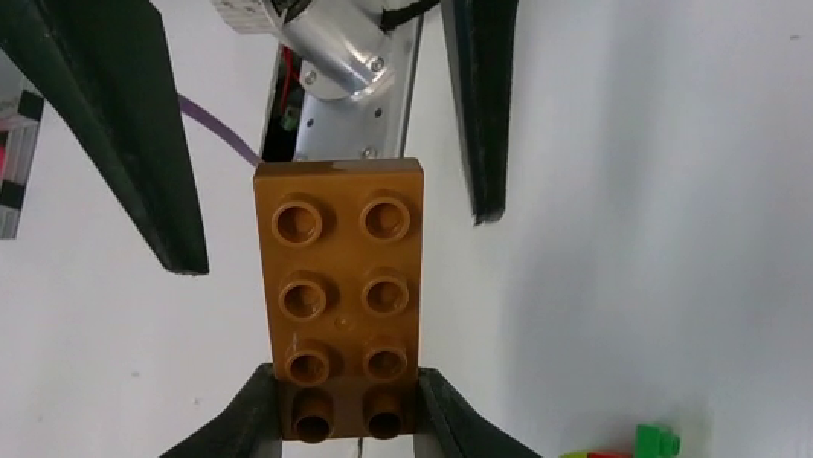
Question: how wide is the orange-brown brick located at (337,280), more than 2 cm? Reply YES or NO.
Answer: YES

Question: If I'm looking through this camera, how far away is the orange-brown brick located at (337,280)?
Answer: 11.9 cm

